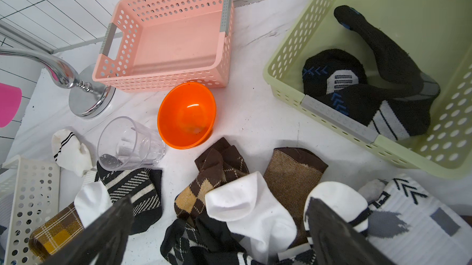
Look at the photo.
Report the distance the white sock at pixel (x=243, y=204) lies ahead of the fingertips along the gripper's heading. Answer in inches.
~3.7 in
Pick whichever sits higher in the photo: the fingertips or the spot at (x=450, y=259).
the fingertips
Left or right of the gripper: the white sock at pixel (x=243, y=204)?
right
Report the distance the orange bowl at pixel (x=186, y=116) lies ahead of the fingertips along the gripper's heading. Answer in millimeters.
~238 mm
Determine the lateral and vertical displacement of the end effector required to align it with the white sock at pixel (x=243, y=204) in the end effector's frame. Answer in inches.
right: 1.2 in, down: 4.9 in
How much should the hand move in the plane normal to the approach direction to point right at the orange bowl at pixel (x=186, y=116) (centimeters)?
left: 6.6 cm, down: 8.2 cm
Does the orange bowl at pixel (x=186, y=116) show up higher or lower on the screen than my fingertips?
higher
